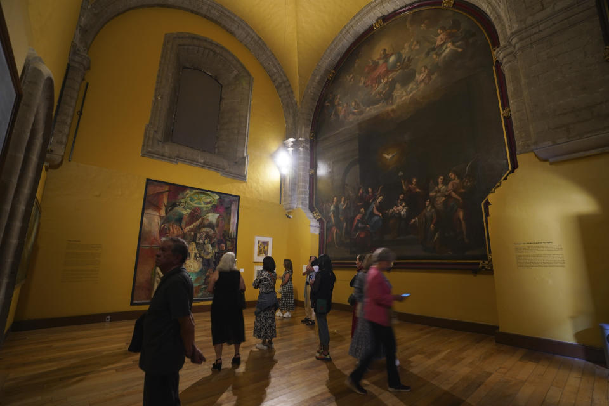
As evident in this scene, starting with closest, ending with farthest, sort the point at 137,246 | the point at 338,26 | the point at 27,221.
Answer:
the point at 27,221
the point at 137,246
the point at 338,26

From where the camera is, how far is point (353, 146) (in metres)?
8.96

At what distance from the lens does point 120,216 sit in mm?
6441

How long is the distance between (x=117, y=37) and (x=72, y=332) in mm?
7184

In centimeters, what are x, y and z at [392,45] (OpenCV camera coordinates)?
(277, -495, 841)

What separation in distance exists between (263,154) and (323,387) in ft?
26.5

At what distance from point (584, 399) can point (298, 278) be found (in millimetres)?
7321

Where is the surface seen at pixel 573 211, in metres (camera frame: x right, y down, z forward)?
(4.35, 0.14, 4.31)

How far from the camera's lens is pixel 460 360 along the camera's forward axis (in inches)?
152

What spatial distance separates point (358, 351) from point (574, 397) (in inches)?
87.5

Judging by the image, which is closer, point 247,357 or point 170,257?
point 170,257

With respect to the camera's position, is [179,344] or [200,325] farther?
[200,325]

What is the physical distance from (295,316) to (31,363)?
5146mm

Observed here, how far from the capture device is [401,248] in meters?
6.98

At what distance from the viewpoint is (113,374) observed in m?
3.26

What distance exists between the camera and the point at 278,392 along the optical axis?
2852 mm

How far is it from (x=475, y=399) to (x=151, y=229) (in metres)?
7.11

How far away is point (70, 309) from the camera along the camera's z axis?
555cm

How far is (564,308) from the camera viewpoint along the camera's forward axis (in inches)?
165

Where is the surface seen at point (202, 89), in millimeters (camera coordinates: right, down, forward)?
(-3529, -3901, 9188)

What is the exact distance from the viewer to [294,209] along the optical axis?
9.95 meters

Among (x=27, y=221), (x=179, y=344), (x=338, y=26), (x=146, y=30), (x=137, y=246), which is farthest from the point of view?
(x=338, y=26)
